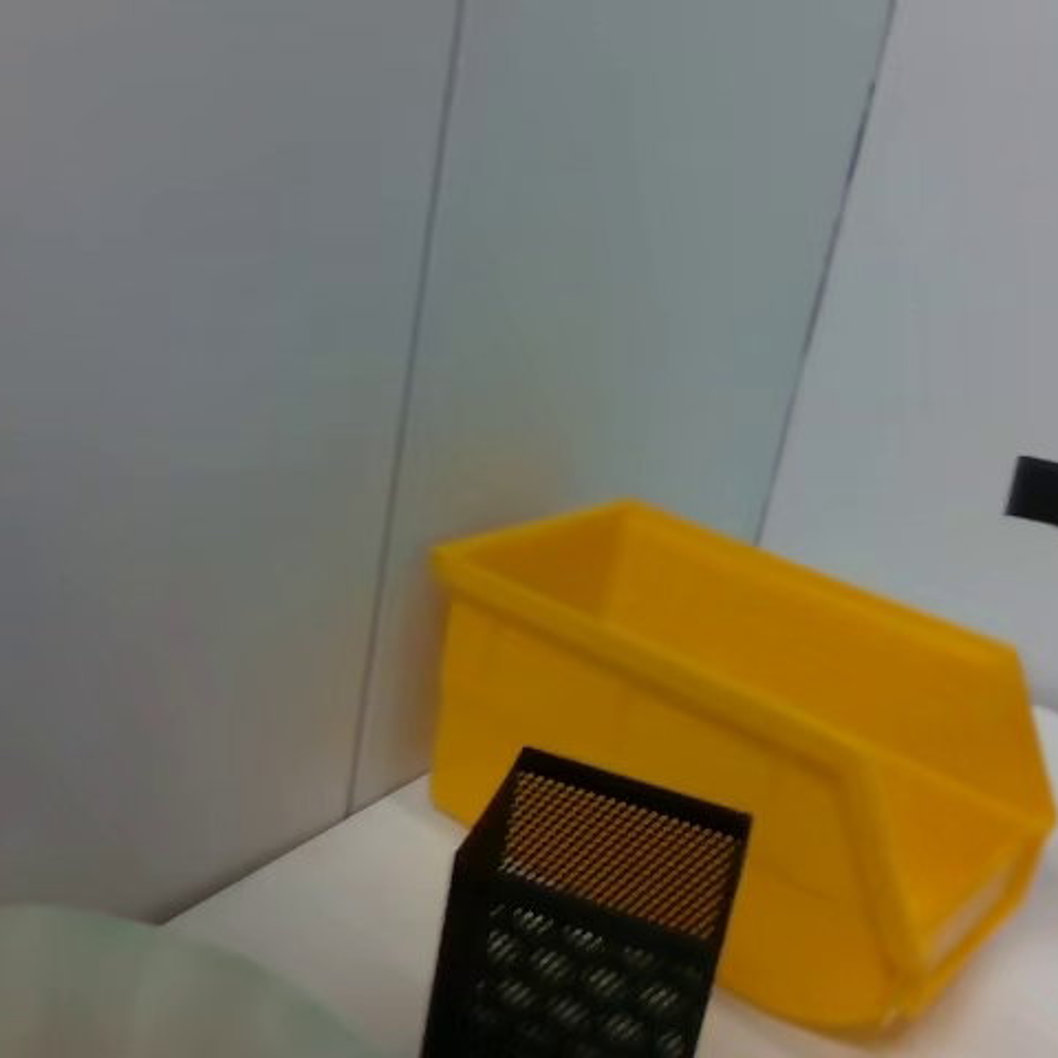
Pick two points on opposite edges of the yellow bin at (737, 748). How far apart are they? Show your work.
True span ≈ 24.1 cm
Opposite edges: (439, 655), (1029, 884)
Span in pixels = √((1029 − 439)² + (884 − 655)²) = 633 px
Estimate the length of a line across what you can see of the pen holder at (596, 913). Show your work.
True span ≈ 6.9 cm
Opposite edges: (449, 895), (716, 962)
Span in pixels = √((716 − 449)² + (962 − 895)²) = 275 px
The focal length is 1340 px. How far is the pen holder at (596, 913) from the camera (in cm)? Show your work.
Depth = focal length × true span / span in pixels = 1340 × 6.9 / 275 = 33.6 cm
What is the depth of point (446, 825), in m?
0.563
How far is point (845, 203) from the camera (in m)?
0.777
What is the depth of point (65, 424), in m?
0.369
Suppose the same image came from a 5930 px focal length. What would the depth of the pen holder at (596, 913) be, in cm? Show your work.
Depth = focal length × true span / span in pixels = 5930 × 6.9 / 275 = 148.8 cm
